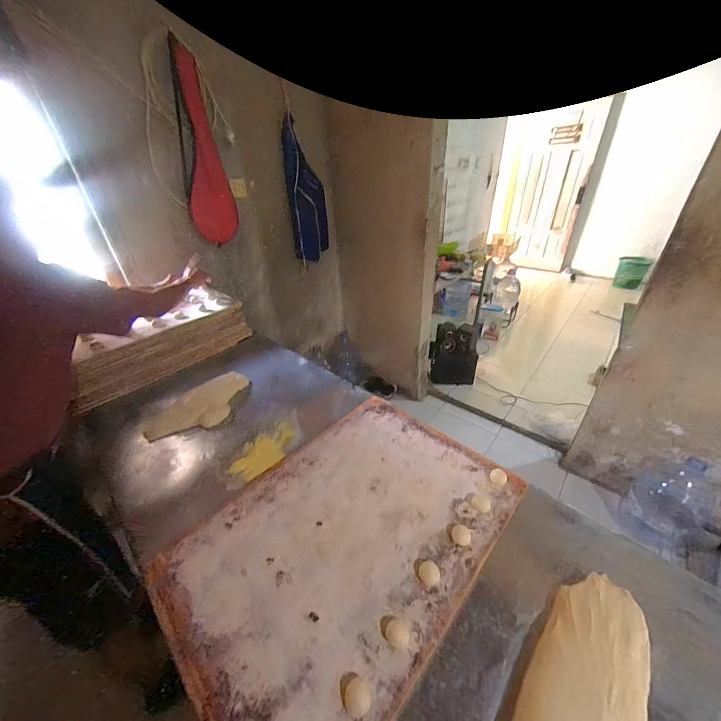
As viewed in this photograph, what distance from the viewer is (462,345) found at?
224.7 centimetres

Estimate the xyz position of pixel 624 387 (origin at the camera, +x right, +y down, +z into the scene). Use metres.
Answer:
(1.195, 0.120, 1.376)

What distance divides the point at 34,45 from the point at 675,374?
2679mm

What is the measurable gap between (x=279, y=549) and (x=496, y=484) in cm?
44.1

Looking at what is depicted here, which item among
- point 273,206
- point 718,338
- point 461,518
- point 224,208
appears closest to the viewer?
point 461,518

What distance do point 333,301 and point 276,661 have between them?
2.072m

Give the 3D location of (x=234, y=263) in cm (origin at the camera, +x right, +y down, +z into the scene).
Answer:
(-71.0, -54.6, 170.9)

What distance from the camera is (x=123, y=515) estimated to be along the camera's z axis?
24.88 inches

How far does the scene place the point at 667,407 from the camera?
130.6 cm

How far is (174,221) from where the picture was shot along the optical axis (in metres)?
1.454

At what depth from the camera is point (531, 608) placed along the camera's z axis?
48.4 centimetres

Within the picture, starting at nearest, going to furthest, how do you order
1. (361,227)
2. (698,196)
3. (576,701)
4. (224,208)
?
(576,701) < (698,196) < (224,208) < (361,227)

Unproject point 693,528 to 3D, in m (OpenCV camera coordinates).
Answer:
(1.419, 0.717, 1.293)

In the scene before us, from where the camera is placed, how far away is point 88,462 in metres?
0.917

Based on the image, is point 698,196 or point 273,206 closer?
point 698,196

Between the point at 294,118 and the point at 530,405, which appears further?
the point at 530,405

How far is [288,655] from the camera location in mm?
427

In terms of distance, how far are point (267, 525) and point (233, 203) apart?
1.603 meters

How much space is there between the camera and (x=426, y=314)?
1948 mm

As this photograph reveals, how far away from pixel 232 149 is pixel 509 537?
6.221 ft

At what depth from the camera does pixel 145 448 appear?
804 millimetres

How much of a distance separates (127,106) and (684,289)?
2.213 meters

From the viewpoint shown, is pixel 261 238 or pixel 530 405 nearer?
pixel 261 238
